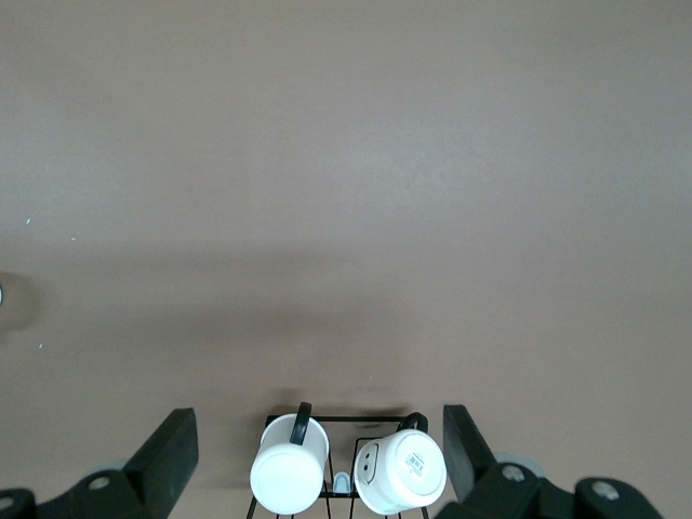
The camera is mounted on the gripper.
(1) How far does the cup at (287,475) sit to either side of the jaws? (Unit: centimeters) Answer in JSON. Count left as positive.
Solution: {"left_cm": 5.8}
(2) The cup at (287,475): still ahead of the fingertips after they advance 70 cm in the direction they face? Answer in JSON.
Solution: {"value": false}
